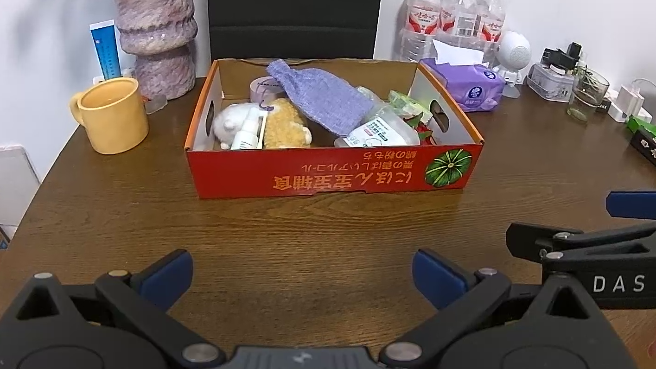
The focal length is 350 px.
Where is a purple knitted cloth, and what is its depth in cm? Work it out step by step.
Location: (325, 98)
Opposite edges: (274, 61), (360, 124)
Apparent size = sqrt((360 - 274)**2 + (124 - 61)**2) = 107 px
True size ~ 13.4 cm
Distance from the camera = focal length * true size / apparent size = 350 * 13.4 / 107 = 43.8 cm
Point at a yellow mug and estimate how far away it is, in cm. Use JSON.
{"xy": [111, 113], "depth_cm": 39.6}
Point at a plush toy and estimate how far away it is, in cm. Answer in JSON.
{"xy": [287, 130], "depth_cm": 38.9}
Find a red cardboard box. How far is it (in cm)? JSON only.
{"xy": [323, 167], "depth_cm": 35.4}
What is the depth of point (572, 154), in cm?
47.2
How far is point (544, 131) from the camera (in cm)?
52.2
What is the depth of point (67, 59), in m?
0.573
